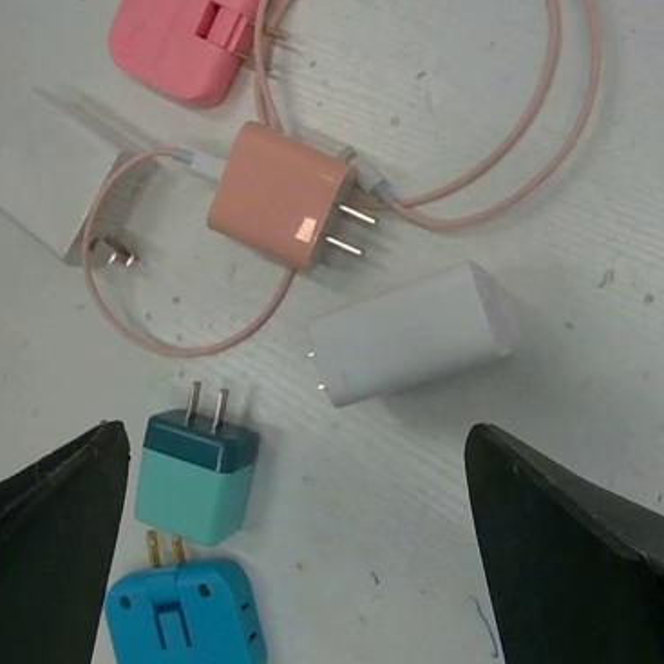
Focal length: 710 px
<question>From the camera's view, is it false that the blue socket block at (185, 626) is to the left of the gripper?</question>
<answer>no</answer>
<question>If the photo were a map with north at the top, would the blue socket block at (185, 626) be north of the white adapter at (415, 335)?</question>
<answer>no</answer>
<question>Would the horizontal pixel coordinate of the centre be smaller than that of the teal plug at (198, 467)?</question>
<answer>no</answer>
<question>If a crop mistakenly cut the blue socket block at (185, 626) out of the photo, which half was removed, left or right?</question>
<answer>left</answer>
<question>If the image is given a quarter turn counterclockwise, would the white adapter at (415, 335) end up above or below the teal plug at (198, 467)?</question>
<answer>above</answer>
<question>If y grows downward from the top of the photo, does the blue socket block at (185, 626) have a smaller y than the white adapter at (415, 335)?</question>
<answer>no</answer>
